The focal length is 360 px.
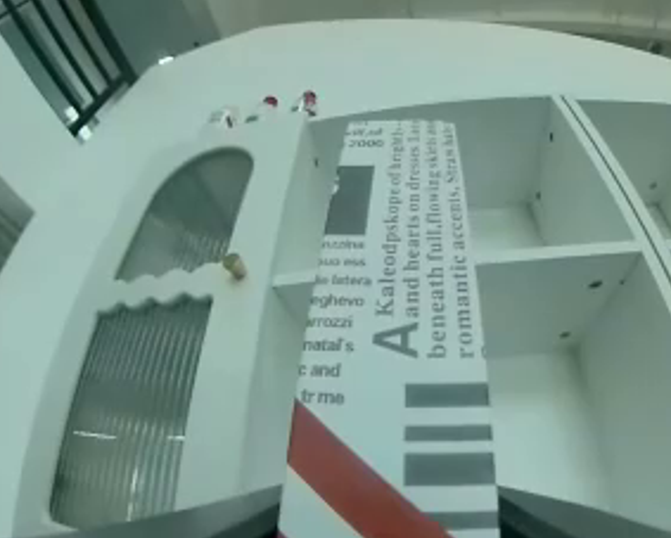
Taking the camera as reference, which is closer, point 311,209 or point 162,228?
point 162,228

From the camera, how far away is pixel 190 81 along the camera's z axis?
69.55 inches

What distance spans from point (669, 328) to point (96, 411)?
577 mm

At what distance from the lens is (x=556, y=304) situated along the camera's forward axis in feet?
1.236

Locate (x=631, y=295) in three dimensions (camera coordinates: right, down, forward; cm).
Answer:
(31.7, 2.3, 31.0)

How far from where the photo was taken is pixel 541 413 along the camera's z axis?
431 millimetres

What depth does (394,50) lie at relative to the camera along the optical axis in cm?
134.0

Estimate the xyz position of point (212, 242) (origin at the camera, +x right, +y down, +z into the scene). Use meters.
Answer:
(-0.147, -0.032, 0.431)

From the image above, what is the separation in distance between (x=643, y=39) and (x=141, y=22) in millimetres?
6261

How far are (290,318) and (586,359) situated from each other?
41.5 centimetres

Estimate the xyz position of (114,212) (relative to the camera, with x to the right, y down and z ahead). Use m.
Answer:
(-0.702, -0.186, 1.095)

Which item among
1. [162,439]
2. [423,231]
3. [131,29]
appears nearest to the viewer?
[423,231]

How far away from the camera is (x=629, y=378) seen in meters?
0.314

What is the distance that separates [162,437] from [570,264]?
1.398 ft

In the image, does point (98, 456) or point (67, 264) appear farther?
point (67, 264)

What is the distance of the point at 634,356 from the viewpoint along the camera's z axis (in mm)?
306

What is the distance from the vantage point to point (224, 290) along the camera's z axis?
374 millimetres

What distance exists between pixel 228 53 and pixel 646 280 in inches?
88.70

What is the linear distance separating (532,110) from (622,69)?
0.949 meters

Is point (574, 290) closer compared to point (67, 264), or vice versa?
point (574, 290)

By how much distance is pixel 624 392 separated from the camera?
324mm

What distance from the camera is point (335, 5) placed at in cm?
405.2

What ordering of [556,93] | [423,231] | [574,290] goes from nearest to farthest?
[423,231]
[574,290]
[556,93]
